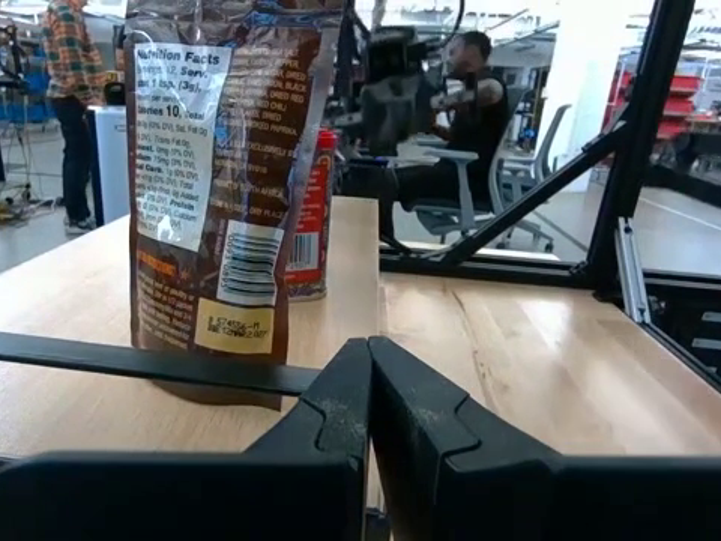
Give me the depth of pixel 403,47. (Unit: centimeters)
53.4 centimeters
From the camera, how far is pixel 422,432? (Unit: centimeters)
6.9 centimeters
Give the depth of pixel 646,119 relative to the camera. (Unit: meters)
0.700 meters
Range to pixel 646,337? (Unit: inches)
26.0 inches
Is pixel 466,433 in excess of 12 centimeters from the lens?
No
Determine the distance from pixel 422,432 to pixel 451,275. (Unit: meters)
0.750 meters
